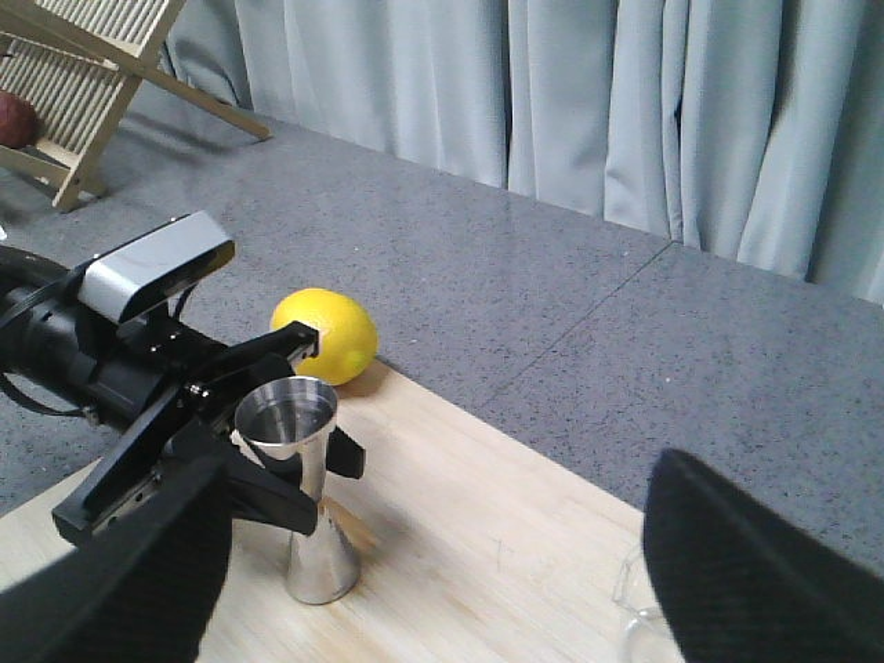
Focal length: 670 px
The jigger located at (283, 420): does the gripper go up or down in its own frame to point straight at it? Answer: down
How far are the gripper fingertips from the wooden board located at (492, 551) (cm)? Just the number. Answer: 28
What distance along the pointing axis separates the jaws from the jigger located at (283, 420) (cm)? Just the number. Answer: 19
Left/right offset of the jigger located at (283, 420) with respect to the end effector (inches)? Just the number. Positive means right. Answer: -3
